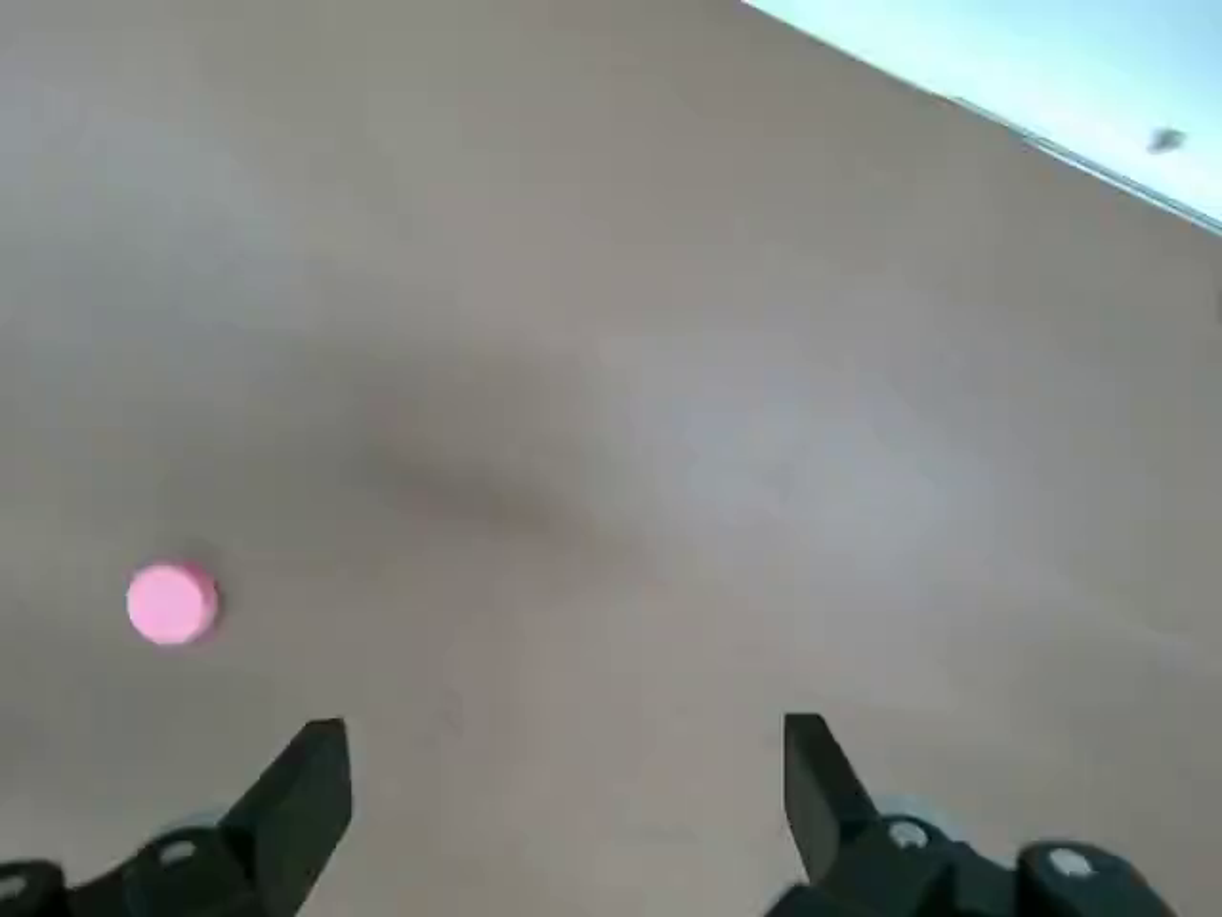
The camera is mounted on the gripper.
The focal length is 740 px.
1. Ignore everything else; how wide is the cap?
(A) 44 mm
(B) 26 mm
A
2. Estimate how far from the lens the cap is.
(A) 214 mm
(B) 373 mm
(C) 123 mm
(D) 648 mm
B
